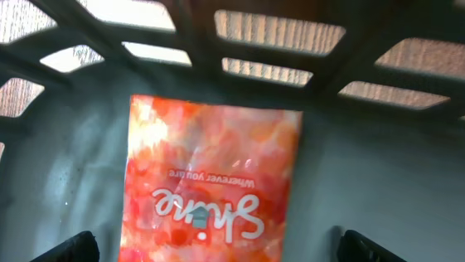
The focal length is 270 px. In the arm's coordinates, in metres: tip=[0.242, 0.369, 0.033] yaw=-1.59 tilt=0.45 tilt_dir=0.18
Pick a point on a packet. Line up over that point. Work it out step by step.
Packet: at (212, 152)
Going straight down, the gripper lands at: (216, 245)
Offset right in the picture ≈ 0.000 m
Offset up in the picture ≈ 0.033 m
Picture right, in the arm's axes = (cos(yaw), sin(yaw)) = (cos(-1.59), sin(-1.59)) = (-0.019, -1.000)
Picture up, in the arm's axes = (-sin(yaw), cos(yaw)) = (1.000, -0.019)
Move = offset right · picture right + offset up · picture up = 0.000 · (-0.019, -1.000) + 0.033 · (1.000, -0.019) = (0.033, -0.001) m
Goal = tip + move = (0.242, 0.369) + (0.033, -0.001) = (0.275, 0.368) m
Length of the move = √(0.033² + (-0.001)²) = 0.033 m
Lined up already (within 0.02 m)? 0.033 ≥ 0.02, so no
